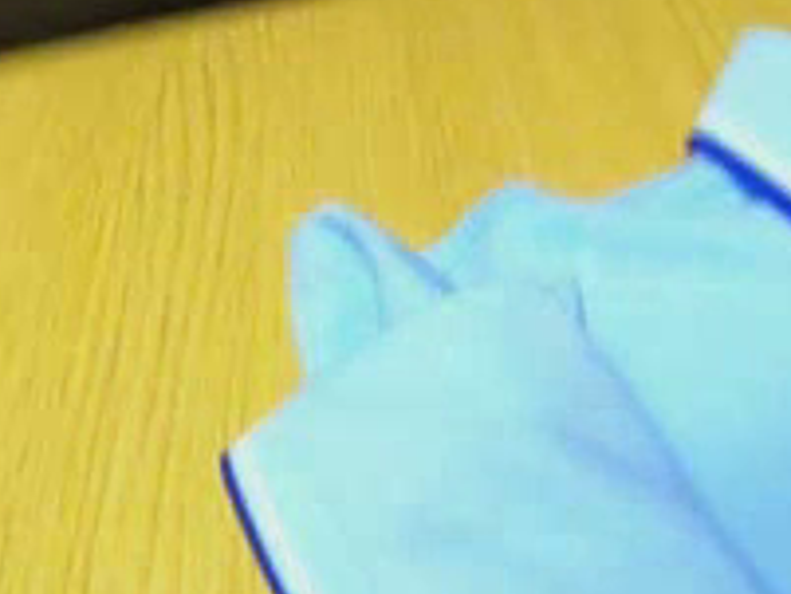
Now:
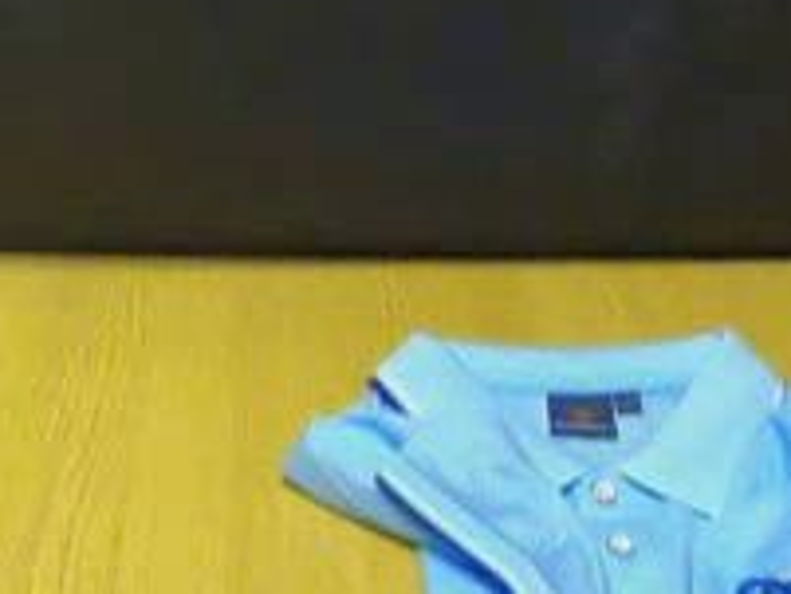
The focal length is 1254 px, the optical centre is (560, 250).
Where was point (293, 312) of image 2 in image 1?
[538, 58]
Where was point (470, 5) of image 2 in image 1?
out of view
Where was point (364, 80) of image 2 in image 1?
out of view
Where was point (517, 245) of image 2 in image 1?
out of view
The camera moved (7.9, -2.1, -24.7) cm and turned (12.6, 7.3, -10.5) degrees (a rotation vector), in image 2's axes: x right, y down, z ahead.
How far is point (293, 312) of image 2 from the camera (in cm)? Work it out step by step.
Same point in image 1: (538, 58)
Lens distortion: too large to triangulate
Depth by eye ≈ 54.9 cm
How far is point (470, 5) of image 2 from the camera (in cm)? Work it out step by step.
Same point in image 1: out of view, so can't triangulate
Depth by eye ≈ 53.6 cm
